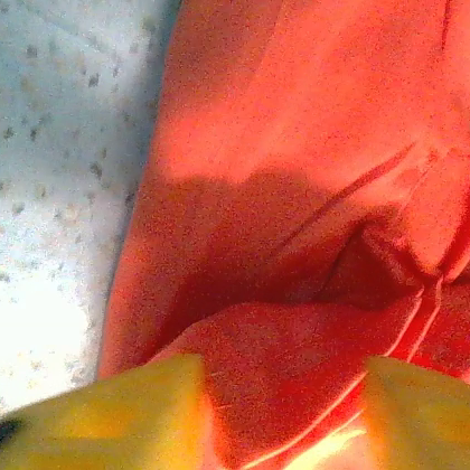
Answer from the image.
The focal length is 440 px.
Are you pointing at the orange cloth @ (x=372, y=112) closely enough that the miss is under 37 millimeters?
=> Nope.
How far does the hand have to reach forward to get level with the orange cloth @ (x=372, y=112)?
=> 3 inches.
